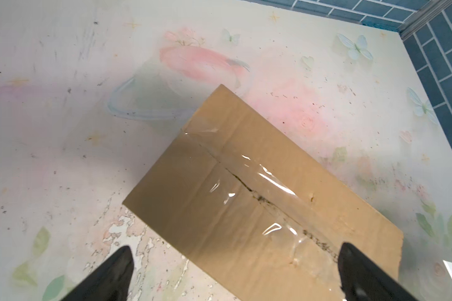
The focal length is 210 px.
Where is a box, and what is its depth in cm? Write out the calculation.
Pixel: (234, 195)
Edges: (222, 285), (320, 165)
Size in the image = √((320 − 222)² + (285 − 165)²) = 155 px
Real size ≈ 13.3 cm
Distance = focal length × real size ÷ size in the image = 210 × 13.3 ÷ 155 = 18.0 cm
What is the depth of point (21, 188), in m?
0.273
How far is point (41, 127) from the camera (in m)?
0.303
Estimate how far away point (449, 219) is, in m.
0.473
